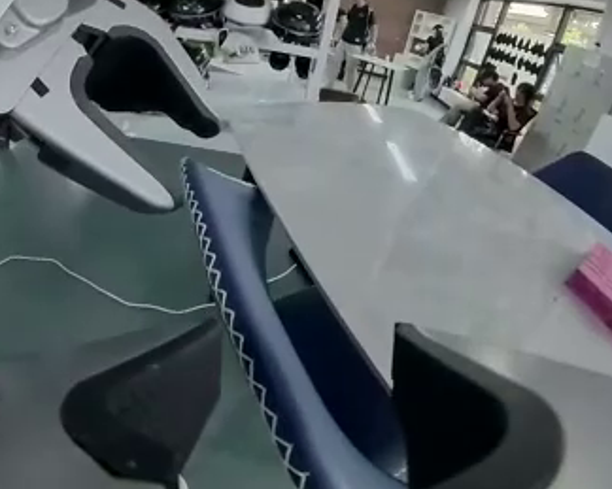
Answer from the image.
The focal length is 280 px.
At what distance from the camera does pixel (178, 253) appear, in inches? 49.0
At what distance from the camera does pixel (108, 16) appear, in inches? 4.2
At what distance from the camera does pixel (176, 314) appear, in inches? 41.9
